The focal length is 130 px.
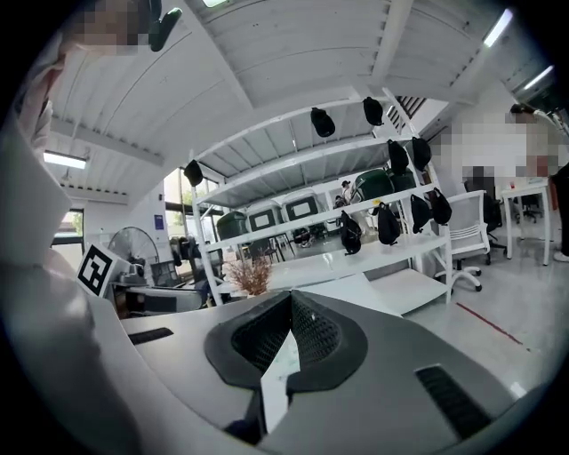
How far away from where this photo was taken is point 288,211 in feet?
3.41

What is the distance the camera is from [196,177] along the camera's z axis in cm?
100.6

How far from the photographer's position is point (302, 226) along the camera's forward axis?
2.865ft

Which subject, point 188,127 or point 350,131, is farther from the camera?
point 188,127

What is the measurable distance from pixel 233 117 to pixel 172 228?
4030mm

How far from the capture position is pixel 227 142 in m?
0.98

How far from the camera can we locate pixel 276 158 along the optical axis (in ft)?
5.01

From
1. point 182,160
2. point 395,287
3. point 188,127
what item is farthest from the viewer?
point 182,160

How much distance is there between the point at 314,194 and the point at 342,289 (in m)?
0.70

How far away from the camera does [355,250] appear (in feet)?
2.56

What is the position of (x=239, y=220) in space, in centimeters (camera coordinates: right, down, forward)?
(-44.9, -5.2, 115.2)

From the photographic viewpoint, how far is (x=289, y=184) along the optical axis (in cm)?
136.8

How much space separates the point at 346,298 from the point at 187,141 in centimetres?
287.4

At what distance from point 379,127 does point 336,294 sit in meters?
1.88

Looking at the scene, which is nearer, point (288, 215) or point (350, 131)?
point (288, 215)

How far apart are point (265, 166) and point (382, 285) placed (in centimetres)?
191.8

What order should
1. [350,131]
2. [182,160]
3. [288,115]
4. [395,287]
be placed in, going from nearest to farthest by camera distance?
[288,115]
[395,287]
[350,131]
[182,160]

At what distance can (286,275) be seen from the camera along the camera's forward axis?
1.00 metres

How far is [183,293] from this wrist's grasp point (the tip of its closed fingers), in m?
0.14

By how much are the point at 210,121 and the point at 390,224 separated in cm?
258.5

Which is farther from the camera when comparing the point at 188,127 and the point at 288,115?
the point at 188,127

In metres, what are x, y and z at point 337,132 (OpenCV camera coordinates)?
(0.510, -1.015, 1.233)

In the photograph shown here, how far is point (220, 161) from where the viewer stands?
4.083ft

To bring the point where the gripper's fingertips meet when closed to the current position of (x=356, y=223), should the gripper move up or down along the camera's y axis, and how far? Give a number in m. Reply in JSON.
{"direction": "up", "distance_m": 0.073}

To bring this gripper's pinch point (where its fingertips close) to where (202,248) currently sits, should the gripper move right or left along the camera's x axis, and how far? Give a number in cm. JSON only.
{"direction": "left", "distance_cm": 74.2}

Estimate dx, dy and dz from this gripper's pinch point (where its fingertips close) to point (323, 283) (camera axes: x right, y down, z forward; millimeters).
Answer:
(184, 254, 570)

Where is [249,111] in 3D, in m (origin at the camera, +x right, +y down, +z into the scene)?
(-0.570, -1.617, 1.499)
